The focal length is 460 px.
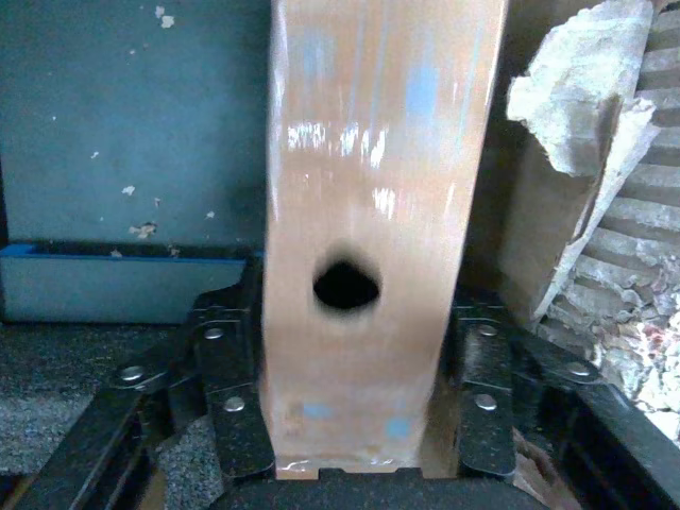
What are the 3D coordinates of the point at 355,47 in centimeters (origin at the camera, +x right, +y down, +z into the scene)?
(0.3, -4.3, 9.7)

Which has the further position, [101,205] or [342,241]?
[101,205]

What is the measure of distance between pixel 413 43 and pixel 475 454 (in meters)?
0.08

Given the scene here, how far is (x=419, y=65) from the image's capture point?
10.0 cm

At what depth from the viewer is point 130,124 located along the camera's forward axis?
20.4 cm

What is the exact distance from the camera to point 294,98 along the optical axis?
0.325 feet

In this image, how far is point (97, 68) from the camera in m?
0.20

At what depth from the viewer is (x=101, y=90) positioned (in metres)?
0.20

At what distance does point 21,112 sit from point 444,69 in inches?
7.48

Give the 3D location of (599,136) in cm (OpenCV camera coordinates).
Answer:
(6.8, -3.1, 12.6)

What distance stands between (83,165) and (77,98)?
29 mm

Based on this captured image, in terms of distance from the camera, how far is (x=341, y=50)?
9.7 centimetres

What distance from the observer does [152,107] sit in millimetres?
204

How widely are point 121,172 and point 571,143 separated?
7.22 inches

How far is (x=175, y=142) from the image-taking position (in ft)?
0.69

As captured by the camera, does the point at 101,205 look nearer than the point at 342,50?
No

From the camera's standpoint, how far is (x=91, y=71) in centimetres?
19.6

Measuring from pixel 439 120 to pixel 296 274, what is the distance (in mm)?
48

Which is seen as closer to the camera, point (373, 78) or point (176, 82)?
point (373, 78)

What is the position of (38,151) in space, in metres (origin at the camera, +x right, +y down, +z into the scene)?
(-0.136, -0.047, 0.202)

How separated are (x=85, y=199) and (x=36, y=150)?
29 millimetres
